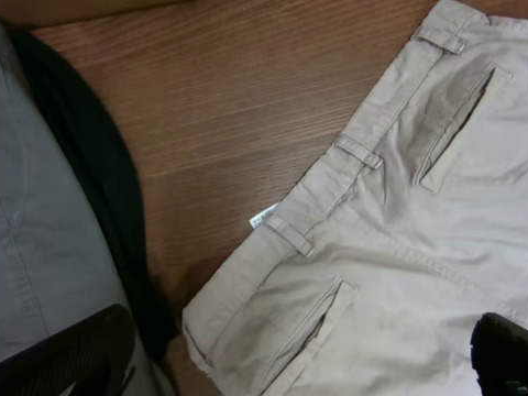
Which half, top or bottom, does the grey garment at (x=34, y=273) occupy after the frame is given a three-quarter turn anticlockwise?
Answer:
top
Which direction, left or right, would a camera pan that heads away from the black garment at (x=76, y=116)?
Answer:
right
